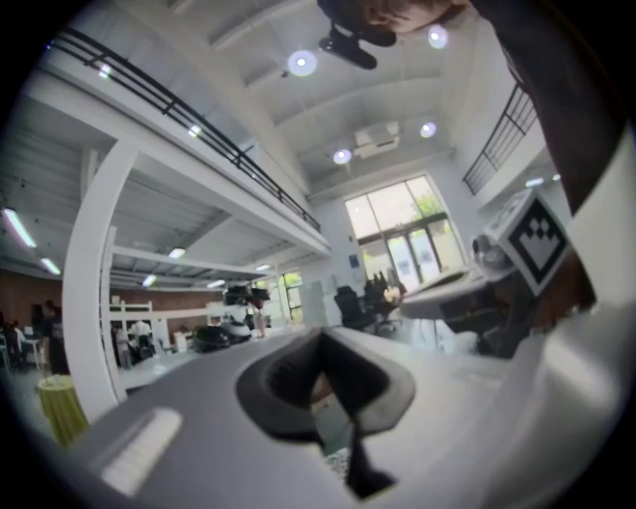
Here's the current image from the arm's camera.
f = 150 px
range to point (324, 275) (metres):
5.10
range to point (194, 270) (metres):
1.19
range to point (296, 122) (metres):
3.31
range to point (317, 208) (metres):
5.82
